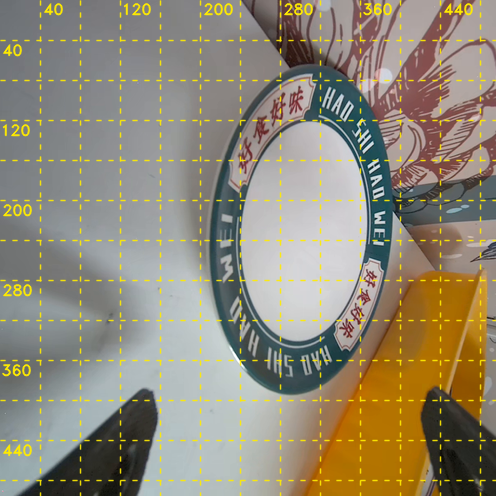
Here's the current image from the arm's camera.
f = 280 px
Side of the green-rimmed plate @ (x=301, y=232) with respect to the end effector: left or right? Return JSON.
{"value": "right"}
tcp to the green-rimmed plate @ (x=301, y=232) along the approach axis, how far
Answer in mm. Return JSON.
{"value_mm": 101}
